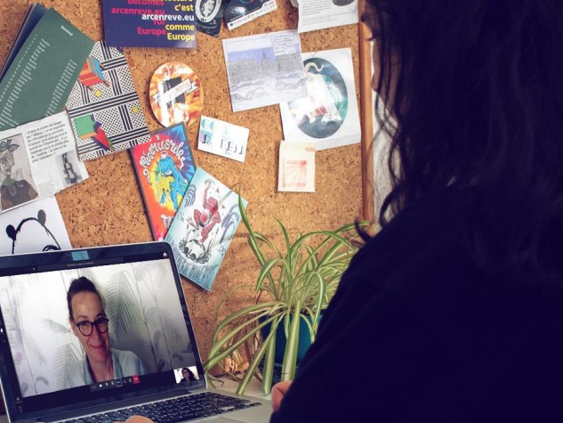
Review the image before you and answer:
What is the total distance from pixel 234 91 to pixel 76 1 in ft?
1.05

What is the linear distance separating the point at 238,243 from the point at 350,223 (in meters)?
0.24

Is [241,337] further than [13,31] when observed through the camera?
Yes

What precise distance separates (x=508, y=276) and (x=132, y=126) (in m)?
0.84

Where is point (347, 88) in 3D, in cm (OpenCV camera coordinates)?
(13, -24, 153)

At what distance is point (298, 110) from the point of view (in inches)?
57.3

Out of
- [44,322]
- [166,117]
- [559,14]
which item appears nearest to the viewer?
[559,14]

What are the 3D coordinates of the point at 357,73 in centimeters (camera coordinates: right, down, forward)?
(15, -27, 154)

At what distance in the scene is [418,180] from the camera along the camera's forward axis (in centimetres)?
63

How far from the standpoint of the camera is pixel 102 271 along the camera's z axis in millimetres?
1136

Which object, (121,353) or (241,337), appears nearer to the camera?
(121,353)

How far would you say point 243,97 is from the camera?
1382 mm

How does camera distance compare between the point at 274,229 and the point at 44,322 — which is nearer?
the point at 44,322

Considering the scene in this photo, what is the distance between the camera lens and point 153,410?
1037mm

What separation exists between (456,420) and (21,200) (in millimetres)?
787

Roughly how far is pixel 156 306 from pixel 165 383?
12 cm

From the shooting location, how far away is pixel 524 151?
54 centimetres

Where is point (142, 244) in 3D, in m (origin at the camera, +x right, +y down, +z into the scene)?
(-0.22, 0.05, 1.21)

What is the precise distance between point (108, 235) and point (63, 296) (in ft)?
0.52

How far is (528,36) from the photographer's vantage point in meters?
0.59

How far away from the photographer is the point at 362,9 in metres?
0.76

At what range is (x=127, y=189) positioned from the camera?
4.05 ft

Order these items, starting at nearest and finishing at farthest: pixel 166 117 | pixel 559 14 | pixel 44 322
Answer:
pixel 559 14 → pixel 44 322 → pixel 166 117
